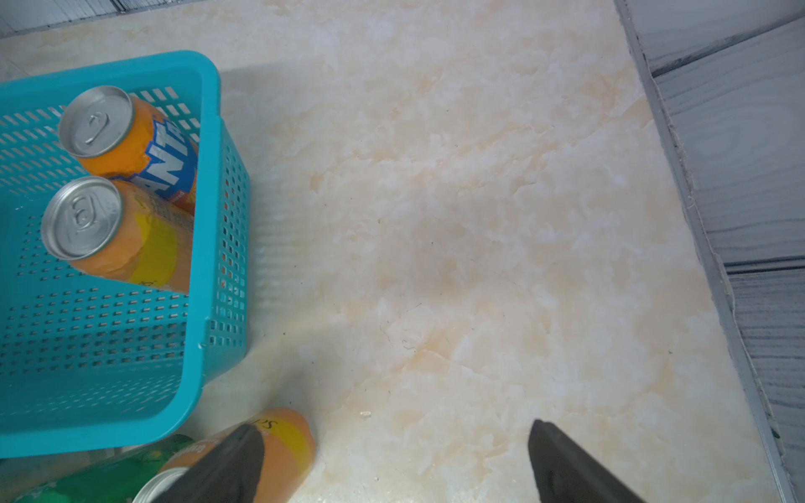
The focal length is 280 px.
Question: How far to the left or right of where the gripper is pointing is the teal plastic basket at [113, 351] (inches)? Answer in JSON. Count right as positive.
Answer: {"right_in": -11.3}

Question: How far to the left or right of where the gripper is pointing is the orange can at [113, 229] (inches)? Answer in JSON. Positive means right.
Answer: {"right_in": -7.1}

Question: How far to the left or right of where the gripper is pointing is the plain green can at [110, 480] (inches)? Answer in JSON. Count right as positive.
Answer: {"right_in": -7.4}

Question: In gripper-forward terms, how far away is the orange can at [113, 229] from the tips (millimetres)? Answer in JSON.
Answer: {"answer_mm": 104}

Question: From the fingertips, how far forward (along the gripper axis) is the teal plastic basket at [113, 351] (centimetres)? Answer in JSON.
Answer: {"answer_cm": 15.2}

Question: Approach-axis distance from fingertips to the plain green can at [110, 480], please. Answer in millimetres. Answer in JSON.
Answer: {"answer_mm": 41}

